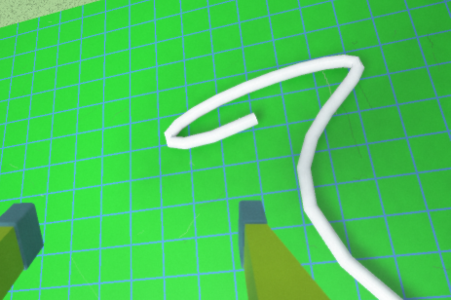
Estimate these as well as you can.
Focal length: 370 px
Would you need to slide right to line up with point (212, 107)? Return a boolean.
true
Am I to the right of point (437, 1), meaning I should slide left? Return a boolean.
false
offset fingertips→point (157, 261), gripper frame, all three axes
2 mm to the right; 37 mm down; 25 mm forward
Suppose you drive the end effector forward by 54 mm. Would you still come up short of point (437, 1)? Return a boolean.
true
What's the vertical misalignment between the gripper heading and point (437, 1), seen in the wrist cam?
81 mm up
